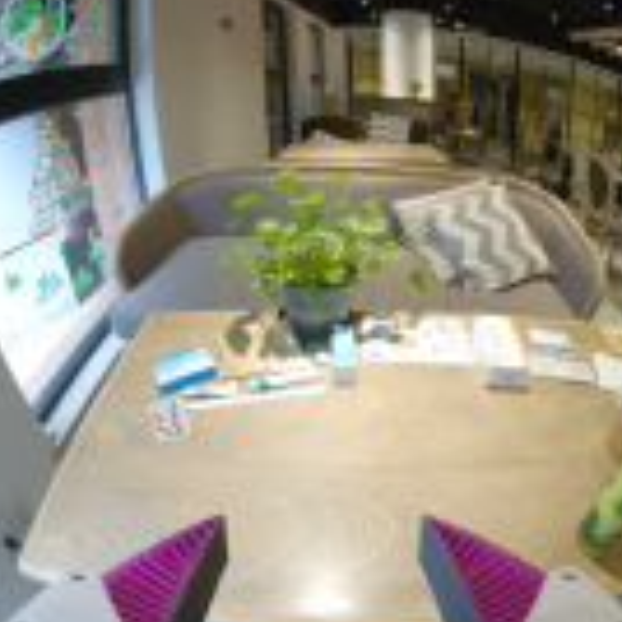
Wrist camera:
**Depth difference? the surface at (359, 25) vs. the leafy green potted plant near (317, 262). Report lengths in cm. Just the number.**
434

**How far from the camera would you say the surface at (34, 382) is (cm)? Just the number.**
114

**What depth would a depth sensor at the camera report for the surface at (438, 392) (cm)? Just the number.**
63

**I want to know how far the surface at (336, 127) is from the camera. Report lengths in cm. Just the number.**
389

**How distant is the leafy green potted plant near (317, 262) from the surface at (359, 25) (cm)? Just the number.**
620

**Distance from camera: which is greater, the surface at (90, 582) or the surface at (503, 71)?**
surface at (503, 71)

**Estimate the real-world distance between the surface at (34, 382) and the surface at (336, 127). Report lengths in cm. Just the number.**
368

